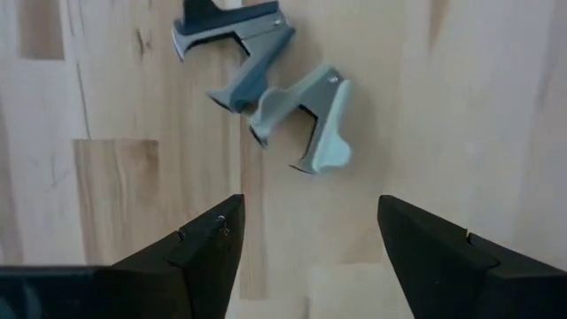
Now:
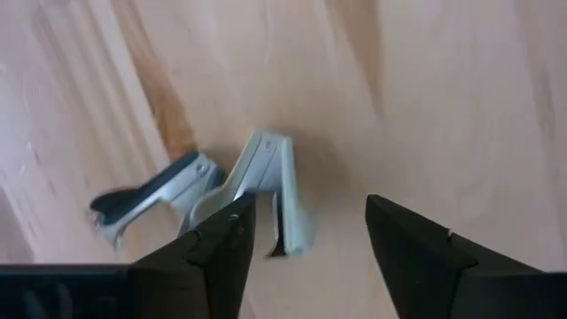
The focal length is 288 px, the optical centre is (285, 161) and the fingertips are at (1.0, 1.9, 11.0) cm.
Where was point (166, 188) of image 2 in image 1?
[243, 26]
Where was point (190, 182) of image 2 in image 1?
[264, 29]
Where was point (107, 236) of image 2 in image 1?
[180, 43]
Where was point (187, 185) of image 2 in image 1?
[261, 31]
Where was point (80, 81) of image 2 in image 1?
out of view
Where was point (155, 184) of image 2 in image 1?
[234, 17]
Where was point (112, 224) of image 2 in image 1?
[187, 36]
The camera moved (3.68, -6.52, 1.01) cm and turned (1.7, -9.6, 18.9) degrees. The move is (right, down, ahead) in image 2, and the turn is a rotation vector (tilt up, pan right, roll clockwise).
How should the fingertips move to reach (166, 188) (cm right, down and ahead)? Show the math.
In image 1: (243, 26)
Lens distortion: small
Without the rotation = (243, 26) rotated by (-1.7, 9.6, -18.9) degrees = (252, 51)
Parallax in y = 51 - 188 = -137 px
Pixels from centre = 51 - 161 = -110 px
Depth = (focal length × move down - pixels from centre × move ahead) / parallax = (288 × (-6.52) - (-110) × 1.01) / (-137) = (-1877.76 - (-111.1)) / (-137) = -1766.66 / (-137) = 12.9 cm
Right of the camera = (x - centre x) × depth / focal length = (166 - 285) × 12.9 / 288 = -5.3 cm
Down from the camera = (y - centre y) × depth / focal length = (188 - 161) × 12.9 / 288 = 1.2 cm
Offset = (right, down, depth) - fingertips = (-5.3, 1.2, 12.9) - (1.0, 1.9, 11.0) = (-6.3, -0.7, 1.9) cm
Is that point where the fingertips would close? no
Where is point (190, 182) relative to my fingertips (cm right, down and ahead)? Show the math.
In image 1: (264, 29)
Lens distortion: small
Without the rotation = (264, 29) rotated by (-1.7, 9.6, -18.9) degrees = (272, 46)
Parallax in y = 46 - 182 = -136 px
Pixels from centre = 46 - 161 = -115 px
Depth = (focal length × move down - pixels from centre × move ahead) / parallax = (288 × (-6.52) - (-115) × 1.01) / (-136) = (-1877.76 - (-116.15)) / (-136) = -1761.61 / (-136) = 13.0 cm
Right of the camera = (x - centre x) × depth / focal length = (190 - 285) × 13.0 / 288 = -4.3 cm
Down from the camera = (y - centre y) × depth / focal length = (182 - 161) × 13.0 / 288 = 0.9 cm
Offset = (right, down, depth) - fingertips = (-4.3, 0.9, 13.0) - (1.0, 1.9, 11.0) = (-5.3, -1.0, 2.0) cm
Is that point where the fingertips would close? no
